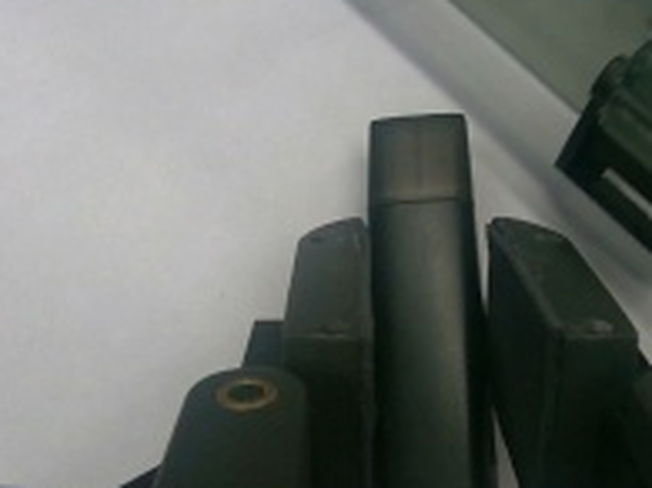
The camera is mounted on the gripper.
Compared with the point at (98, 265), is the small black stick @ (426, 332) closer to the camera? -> yes
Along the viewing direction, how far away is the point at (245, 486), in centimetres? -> 6.0cm
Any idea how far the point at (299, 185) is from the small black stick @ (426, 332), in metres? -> 0.042m
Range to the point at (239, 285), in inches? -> 4.6in
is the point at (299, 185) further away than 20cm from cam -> no
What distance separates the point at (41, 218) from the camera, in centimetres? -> 12.6cm
